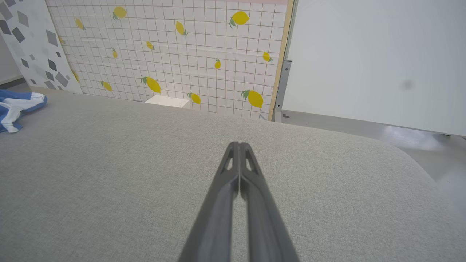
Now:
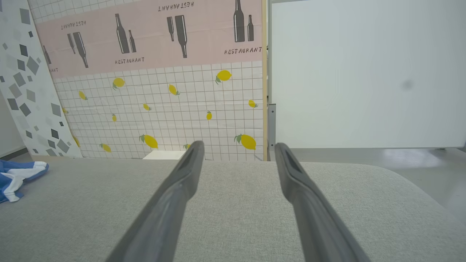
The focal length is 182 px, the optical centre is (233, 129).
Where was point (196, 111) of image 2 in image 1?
[203, 57]
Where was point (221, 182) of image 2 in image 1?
[228, 138]
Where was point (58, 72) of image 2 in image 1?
out of view
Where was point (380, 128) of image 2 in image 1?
[393, 103]
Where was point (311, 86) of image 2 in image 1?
[334, 46]
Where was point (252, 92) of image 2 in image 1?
[269, 43]
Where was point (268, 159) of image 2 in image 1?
[273, 119]
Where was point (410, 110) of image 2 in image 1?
[430, 89]
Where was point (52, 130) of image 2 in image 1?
[49, 61]
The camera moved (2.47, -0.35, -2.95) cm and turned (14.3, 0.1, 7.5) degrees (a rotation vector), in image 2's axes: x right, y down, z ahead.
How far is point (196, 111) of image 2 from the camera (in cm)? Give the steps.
In image 1: (203, 57)
Lens distortion: small
With the camera's turn undone = (203, 57) rotated by (-14.3, -0.1, -7.5) degrees = (199, 110)
Disparity in x = 199 − 196 = 3 px, too small to triangulate
Depth by eye ≈ 96.0 cm
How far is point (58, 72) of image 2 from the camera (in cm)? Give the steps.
In image 1: out of view, so can't triangulate
Depth by eye ≈ 100.1 cm
